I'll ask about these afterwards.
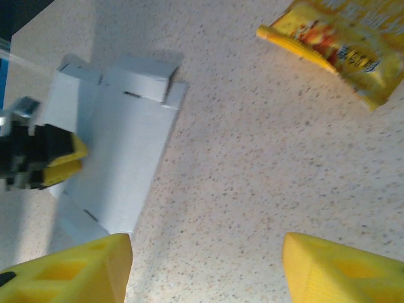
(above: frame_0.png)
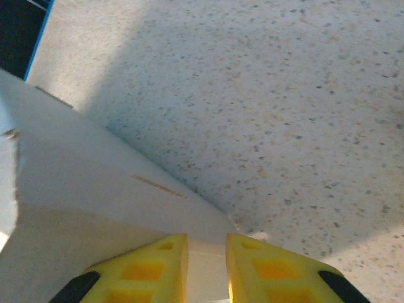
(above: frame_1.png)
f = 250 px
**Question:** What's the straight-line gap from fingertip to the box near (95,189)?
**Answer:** 45 millimeters

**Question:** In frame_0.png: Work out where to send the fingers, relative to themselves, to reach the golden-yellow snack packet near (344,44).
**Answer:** right 111 millimeters, up 64 millimeters and forward 146 millimeters

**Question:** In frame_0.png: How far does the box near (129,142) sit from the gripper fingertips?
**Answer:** 294 millimeters

